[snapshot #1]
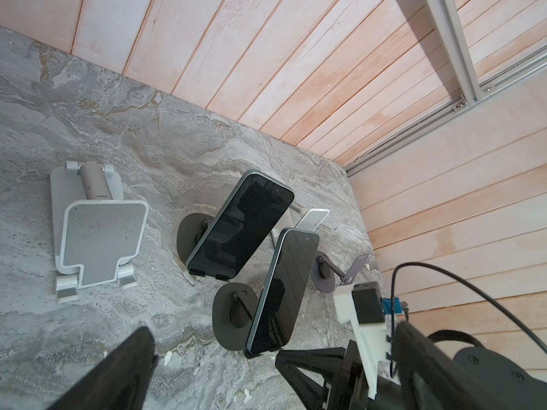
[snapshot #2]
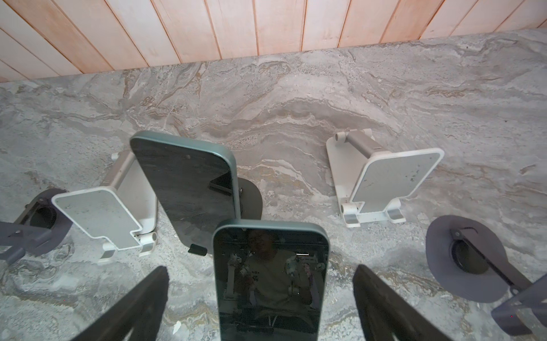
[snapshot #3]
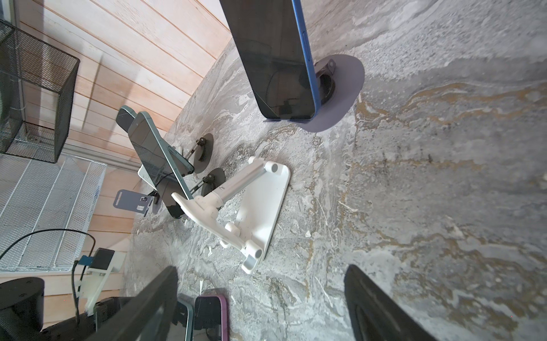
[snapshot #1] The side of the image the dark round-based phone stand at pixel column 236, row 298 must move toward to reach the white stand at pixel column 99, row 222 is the left.
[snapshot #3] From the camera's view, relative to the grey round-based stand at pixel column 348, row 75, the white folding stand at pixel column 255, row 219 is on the left.
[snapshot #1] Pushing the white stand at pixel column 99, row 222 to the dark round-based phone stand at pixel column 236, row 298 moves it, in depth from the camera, farther
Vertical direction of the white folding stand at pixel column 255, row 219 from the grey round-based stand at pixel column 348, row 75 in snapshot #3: down
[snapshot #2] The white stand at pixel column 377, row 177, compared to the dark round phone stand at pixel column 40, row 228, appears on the right side in the image.
